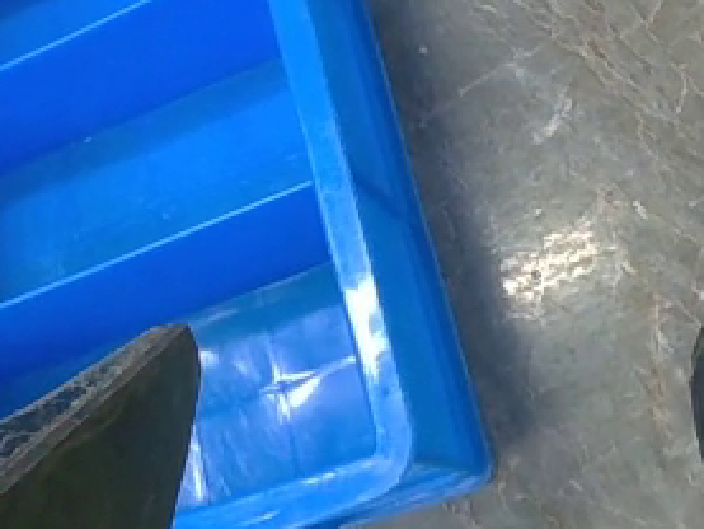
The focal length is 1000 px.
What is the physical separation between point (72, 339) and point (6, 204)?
3.12 inches

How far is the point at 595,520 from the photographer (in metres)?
0.286

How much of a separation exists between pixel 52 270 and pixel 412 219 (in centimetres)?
14.7

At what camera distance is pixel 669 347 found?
29.0 cm

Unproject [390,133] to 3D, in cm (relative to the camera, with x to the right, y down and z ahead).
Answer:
(1.3, -4.3, 32.3)

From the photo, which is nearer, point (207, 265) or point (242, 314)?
point (207, 265)

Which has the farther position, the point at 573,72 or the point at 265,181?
the point at 265,181

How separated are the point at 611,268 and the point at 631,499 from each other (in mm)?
70

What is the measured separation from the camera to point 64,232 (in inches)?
15.11

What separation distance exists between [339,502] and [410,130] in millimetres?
153

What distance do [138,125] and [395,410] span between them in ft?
0.643

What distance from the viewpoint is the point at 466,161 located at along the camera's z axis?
33.2 centimetres

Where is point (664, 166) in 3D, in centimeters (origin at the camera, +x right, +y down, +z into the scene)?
(9.9, -3.1, 30.4)

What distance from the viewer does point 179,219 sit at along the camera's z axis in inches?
14.38

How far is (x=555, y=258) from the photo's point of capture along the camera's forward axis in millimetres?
311

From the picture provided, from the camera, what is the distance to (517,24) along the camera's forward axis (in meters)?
0.337

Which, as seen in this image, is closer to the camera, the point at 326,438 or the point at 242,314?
the point at 326,438

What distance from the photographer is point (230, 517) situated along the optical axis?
239 millimetres

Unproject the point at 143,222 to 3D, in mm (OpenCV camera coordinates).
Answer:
(-75, -16, 371)

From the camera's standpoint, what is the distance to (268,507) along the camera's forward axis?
0.236 metres

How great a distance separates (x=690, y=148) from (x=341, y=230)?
0.125m
